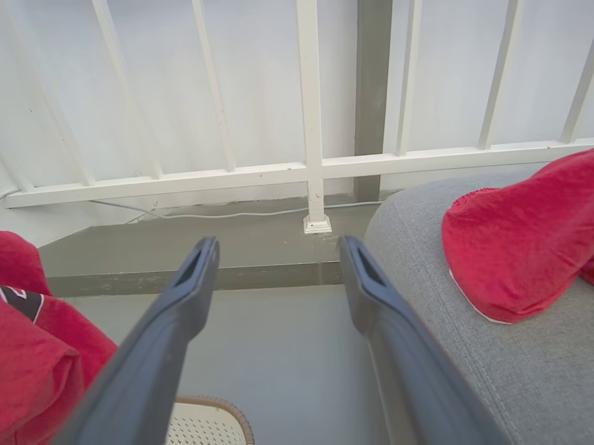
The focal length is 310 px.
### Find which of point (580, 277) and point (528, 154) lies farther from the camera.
point (528, 154)

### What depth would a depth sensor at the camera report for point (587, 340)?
0.221 m

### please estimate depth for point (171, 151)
0.966 m

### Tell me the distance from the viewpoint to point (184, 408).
0.404 m

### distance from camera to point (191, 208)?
1.003 m

